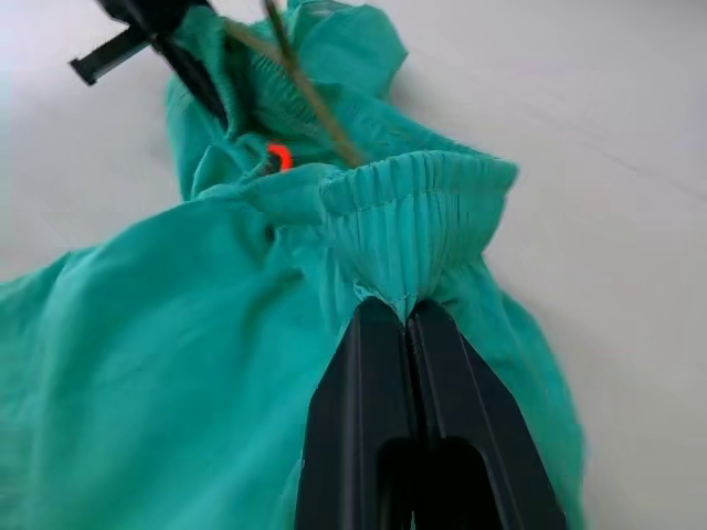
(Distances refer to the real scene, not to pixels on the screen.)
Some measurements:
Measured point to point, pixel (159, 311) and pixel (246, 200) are 0.06 m apart.
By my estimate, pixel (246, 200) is 0.19 m from the camera.
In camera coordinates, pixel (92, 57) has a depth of 0.22 m.
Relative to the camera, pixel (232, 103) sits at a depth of 0.22 m.
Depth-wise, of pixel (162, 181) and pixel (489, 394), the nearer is pixel (489, 394).
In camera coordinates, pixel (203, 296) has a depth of 0.17 m.
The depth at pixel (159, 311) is 0.17 m.
